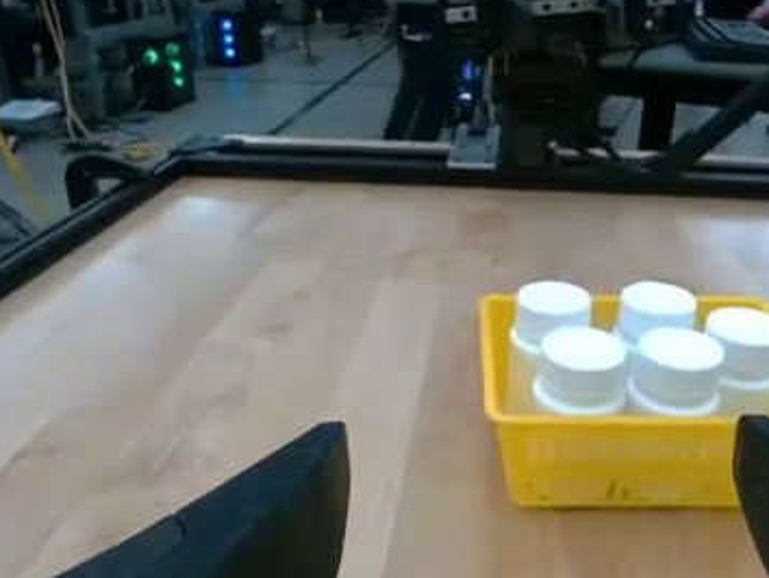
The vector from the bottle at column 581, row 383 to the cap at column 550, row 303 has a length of 5.6 centimeters.
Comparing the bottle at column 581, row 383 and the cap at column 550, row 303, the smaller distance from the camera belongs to the bottle.
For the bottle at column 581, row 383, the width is 3.5 centimeters.
